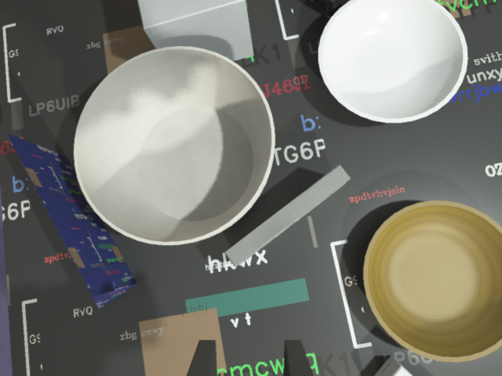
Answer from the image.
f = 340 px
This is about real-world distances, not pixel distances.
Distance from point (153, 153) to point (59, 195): 75mm
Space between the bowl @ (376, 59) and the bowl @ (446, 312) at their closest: 57mm
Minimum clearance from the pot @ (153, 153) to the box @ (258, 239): 11mm
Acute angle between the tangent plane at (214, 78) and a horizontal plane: 75°
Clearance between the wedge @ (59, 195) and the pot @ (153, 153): 23mm
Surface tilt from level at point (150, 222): 70°
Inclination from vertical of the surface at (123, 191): 20°
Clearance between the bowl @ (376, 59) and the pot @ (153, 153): 52mm
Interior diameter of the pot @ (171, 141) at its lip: 127mm
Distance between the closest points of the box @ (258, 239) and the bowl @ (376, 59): 42mm
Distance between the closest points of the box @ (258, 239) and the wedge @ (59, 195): 79mm
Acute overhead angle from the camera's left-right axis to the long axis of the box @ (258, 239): 37°
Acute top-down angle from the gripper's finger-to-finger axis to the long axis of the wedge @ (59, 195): 57°
